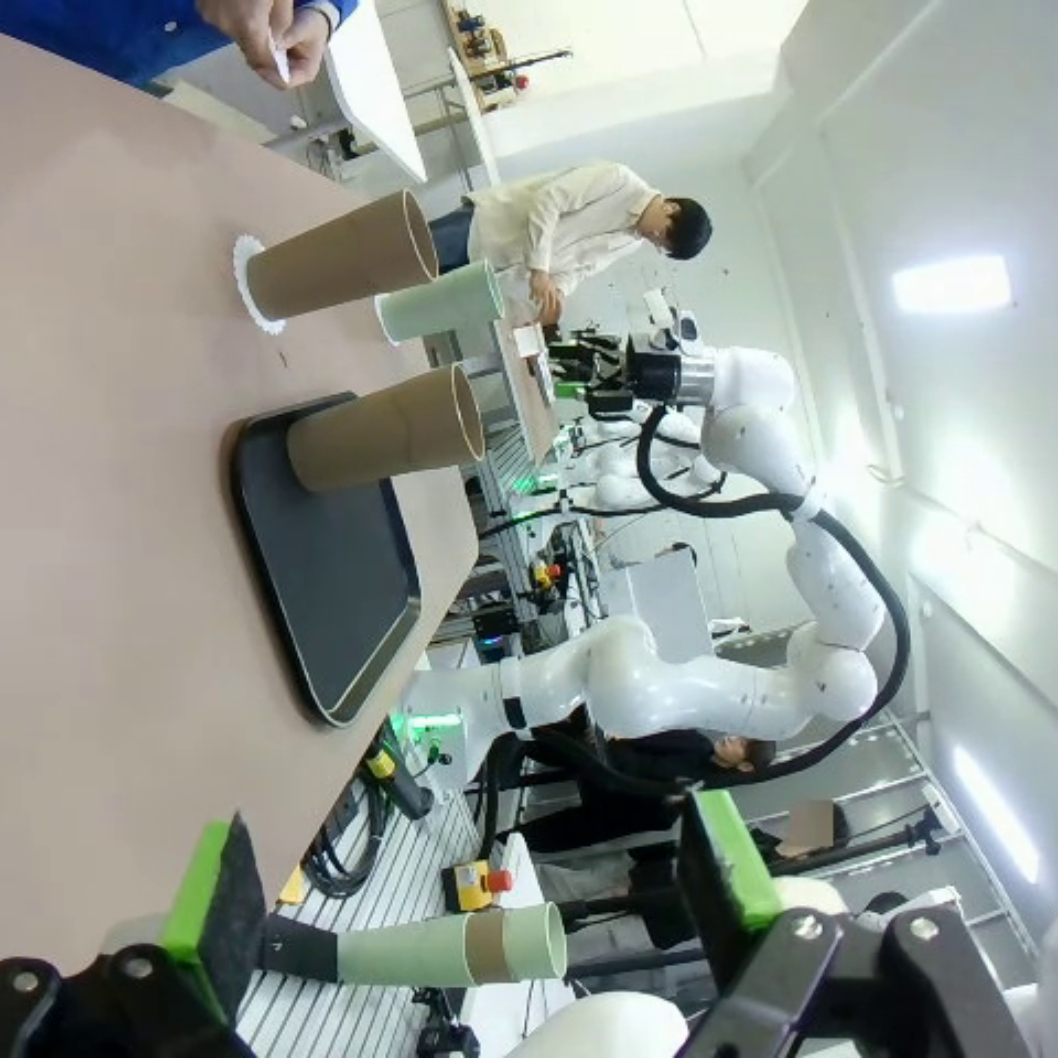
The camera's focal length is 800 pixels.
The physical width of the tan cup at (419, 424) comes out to 2.8 inches.
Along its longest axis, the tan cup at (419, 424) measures 6.7 inches.
